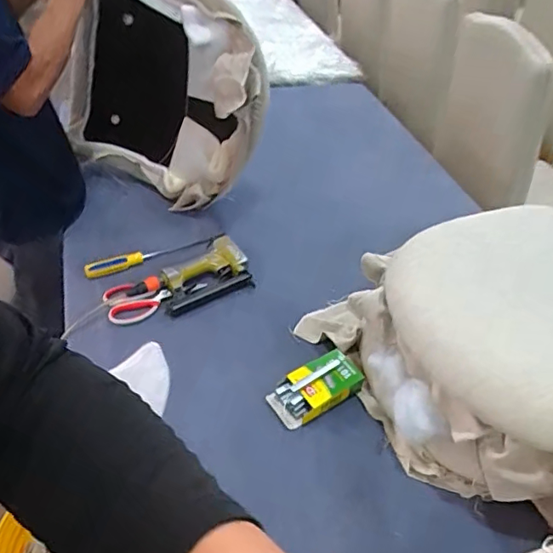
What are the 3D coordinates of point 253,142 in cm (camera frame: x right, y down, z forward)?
(-5.2, -29.9, 114.4)

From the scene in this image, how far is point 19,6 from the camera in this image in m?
1.033

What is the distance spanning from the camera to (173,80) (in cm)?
113.5

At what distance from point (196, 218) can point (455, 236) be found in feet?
1.988

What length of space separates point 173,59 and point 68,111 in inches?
13.93

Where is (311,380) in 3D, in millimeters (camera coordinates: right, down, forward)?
(58, 172, 830)

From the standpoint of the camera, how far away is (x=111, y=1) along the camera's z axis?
1.090 m

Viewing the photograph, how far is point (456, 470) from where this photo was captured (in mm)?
743

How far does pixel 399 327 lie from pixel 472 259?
16.6cm

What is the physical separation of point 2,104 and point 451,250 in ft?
2.587

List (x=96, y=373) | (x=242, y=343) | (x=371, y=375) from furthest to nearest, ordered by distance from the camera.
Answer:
(x=242, y=343)
(x=371, y=375)
(x=96, y=373)

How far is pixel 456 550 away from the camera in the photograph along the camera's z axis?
26.14 inches

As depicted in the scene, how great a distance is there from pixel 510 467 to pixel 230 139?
2.812ft

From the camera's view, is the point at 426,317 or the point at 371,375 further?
the point at 371,375

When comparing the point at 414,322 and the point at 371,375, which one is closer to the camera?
the point at 414,322

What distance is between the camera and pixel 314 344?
0.920m

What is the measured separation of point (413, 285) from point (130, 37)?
0.827 metres

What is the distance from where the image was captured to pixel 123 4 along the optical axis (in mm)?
1071

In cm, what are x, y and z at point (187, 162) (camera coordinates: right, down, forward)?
(-20.9, -26.8, 119.9)

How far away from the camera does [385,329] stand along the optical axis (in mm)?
799

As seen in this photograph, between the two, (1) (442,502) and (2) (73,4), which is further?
(2) (73,4)

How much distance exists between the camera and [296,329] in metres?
0.941

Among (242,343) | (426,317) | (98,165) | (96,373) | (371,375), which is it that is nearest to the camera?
(96,373)
